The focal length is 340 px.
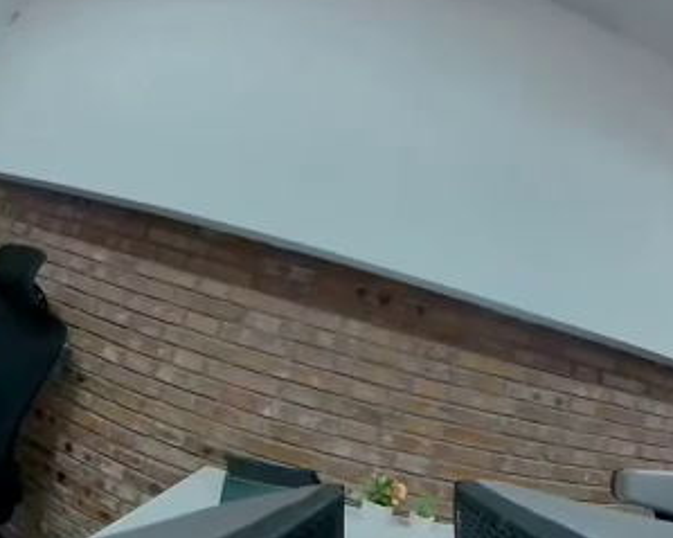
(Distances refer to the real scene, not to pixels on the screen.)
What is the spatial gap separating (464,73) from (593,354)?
45.06 inches

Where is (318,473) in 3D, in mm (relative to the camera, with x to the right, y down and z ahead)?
(-72, 601, 910)

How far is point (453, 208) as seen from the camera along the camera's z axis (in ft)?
3.226

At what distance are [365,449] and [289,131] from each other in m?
1.017

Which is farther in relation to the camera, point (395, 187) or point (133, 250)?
point (133, 250)

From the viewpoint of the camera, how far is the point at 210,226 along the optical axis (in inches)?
41.91

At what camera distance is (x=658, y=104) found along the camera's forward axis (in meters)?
1.106

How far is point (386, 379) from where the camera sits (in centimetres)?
98.6

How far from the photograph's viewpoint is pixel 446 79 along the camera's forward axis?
1.132m

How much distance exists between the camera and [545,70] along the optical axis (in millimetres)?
1147

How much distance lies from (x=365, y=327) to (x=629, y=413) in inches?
40.24

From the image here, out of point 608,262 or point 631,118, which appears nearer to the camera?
point 608,262

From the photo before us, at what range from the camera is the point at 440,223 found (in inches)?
38.23

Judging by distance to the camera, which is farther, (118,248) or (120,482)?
(118,248)

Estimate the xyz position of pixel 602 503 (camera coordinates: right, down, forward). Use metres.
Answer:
(0.899, 0.814, 0.786)

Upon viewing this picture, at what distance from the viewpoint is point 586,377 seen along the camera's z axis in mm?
932

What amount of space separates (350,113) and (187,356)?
934 mm

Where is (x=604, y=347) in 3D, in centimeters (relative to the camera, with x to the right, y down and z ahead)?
(94.8, 26.7, 95.6)

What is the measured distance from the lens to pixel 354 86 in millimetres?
1135

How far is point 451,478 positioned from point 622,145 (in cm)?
141.2

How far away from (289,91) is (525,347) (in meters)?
1.186
